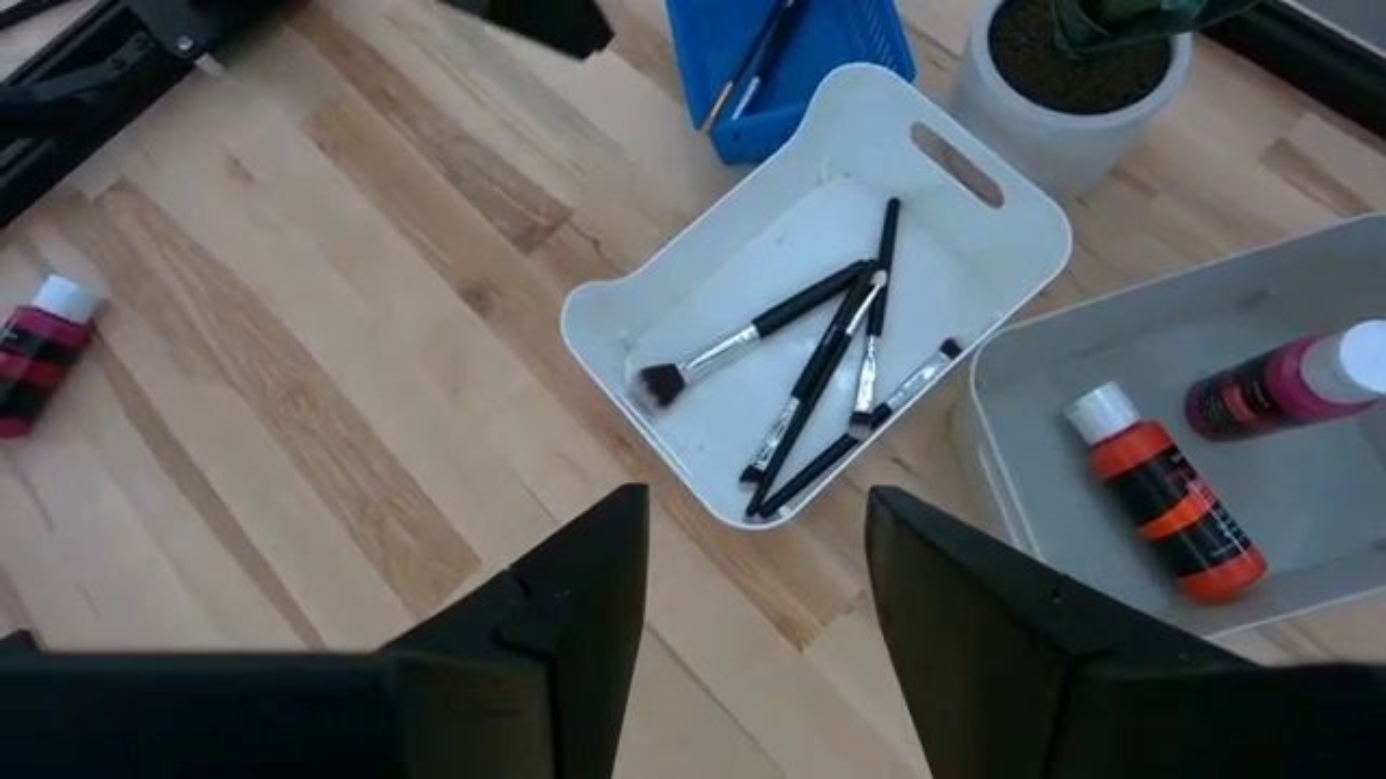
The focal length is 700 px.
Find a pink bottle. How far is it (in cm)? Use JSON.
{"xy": [1278, 390], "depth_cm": 27.6}
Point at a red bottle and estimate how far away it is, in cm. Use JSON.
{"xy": [1159, 494], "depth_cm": 30.6}
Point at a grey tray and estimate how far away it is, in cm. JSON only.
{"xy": [1343, 509], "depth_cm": 32.2}
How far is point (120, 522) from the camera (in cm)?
40.4
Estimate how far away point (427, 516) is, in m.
0.381
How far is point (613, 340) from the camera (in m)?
0.362
